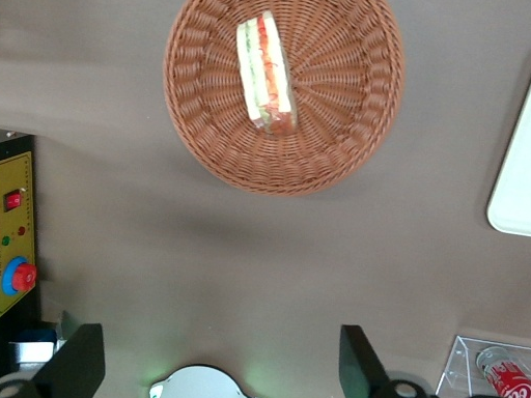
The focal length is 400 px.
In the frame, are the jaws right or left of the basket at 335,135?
left
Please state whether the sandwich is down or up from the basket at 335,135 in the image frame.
up
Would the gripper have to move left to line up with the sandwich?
no
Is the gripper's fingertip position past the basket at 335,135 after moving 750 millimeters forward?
yes
